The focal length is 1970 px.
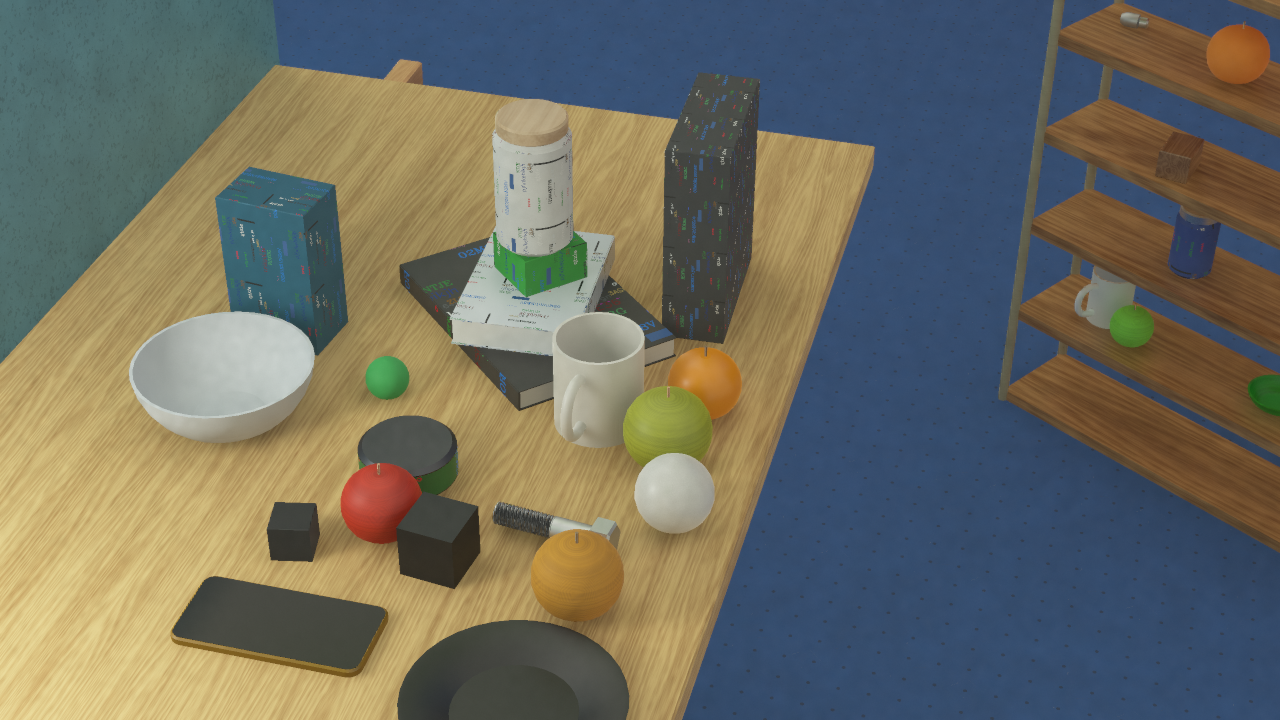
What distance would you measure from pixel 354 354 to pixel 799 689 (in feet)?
3.233

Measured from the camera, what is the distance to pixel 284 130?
2197 mm

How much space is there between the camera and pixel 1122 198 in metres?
3.619

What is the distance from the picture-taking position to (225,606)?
5.095ft

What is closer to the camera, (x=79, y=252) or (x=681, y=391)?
(x=681, y=391)

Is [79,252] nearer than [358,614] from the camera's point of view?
No

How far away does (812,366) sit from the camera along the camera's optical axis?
10.437ft

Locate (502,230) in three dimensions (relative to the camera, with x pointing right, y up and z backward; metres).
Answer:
(-0.127, 0.120, -1.816)

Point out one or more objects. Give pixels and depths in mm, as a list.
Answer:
- can [413, 450]: 1673 mm
- phone [280, 626]: 1535 mm

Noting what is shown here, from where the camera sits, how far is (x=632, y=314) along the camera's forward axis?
1.867 m

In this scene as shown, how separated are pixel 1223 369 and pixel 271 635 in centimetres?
178.9

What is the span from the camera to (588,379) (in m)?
1.692

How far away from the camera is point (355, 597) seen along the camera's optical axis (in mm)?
1575

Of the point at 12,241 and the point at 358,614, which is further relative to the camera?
the point at 12,241

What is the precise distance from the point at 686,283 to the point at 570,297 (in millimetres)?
109

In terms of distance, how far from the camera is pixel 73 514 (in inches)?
65.18

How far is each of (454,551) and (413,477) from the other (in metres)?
0.090

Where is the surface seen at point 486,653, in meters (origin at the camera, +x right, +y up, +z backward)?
(-0.118, -0.225, -1.511)
